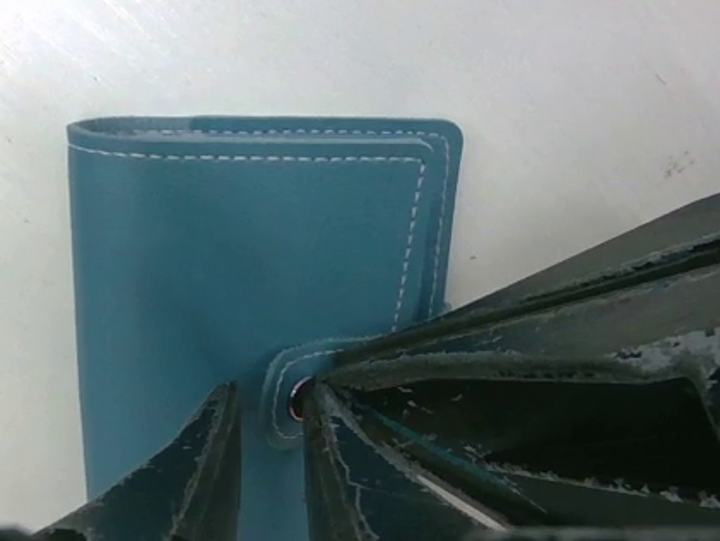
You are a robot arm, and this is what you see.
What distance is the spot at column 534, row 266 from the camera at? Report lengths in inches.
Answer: 7.4 inches
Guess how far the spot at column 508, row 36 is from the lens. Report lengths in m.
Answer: 0.164 metres
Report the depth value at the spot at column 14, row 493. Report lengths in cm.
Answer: 16.1 centimetres
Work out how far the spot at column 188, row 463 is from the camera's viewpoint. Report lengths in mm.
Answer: 97 millimetres
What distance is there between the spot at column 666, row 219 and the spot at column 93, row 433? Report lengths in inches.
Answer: 4.8 inches
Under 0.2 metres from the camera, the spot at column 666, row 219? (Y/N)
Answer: Y
